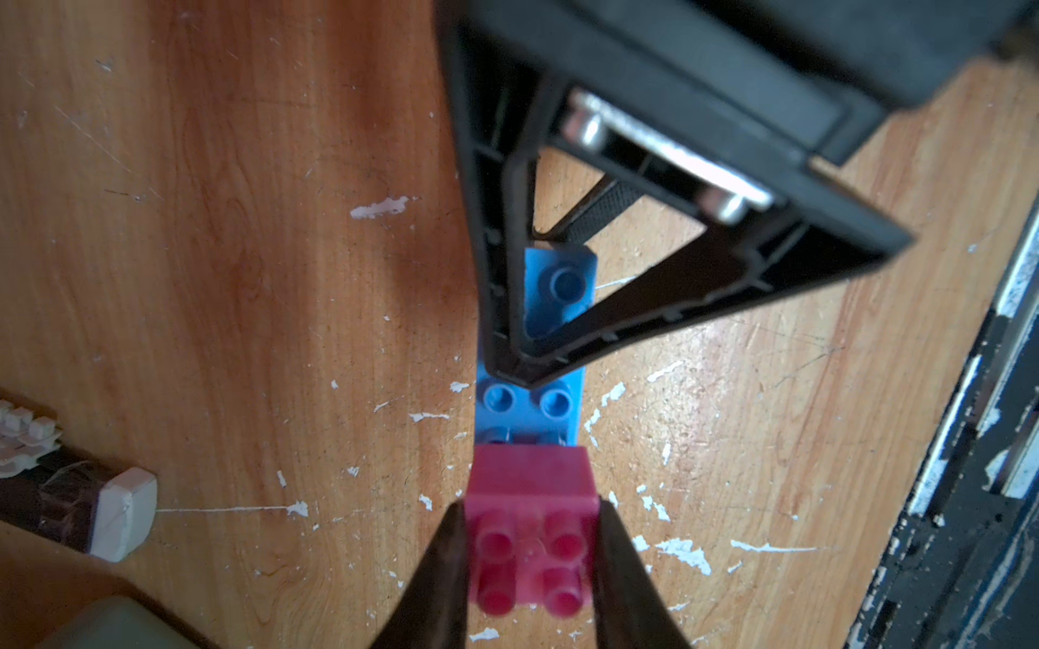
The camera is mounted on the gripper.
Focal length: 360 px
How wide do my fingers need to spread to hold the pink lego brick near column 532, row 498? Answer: Roughly 30 millimeters.
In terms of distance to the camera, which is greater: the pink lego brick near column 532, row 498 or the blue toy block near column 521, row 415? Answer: It would be the blue toy block.
